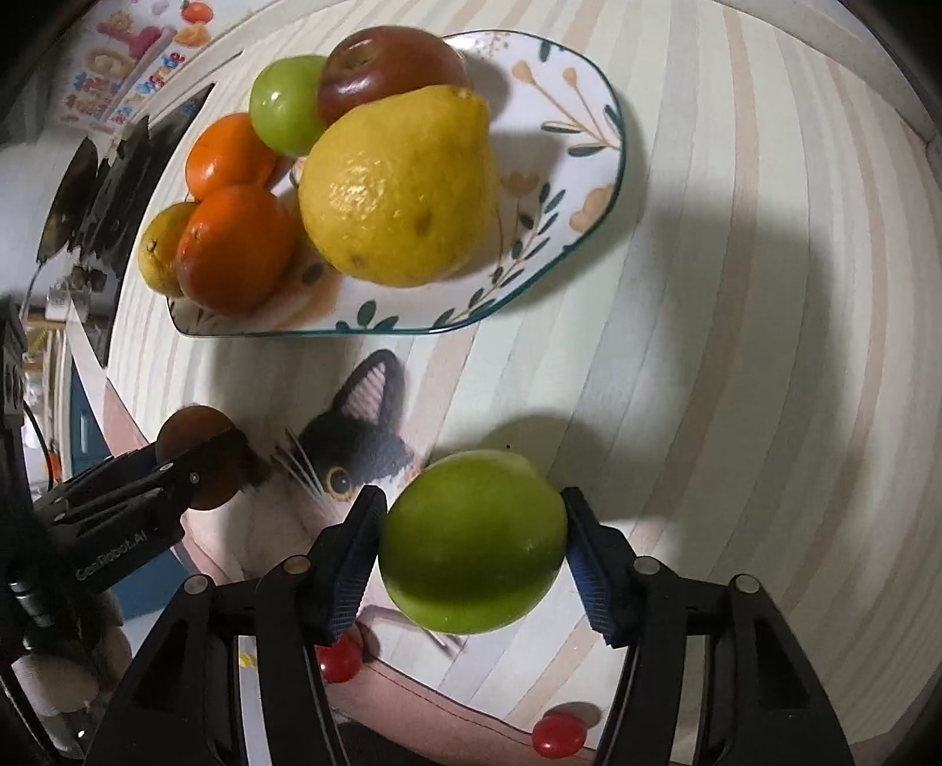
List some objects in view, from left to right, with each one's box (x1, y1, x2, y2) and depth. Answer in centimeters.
white floral plate: [168, 30, 626, 336], 11.0 cm
orange fruit: [176, 184, 297, 315], 11.7 cm
orange fruit: [185, 113, 277, 200], 12.6 cm
yellow lemon: [298, 85, 497, 287], 7.9 cm
red cherry tomato: [315, 632, 363, 683], 13.5 cm

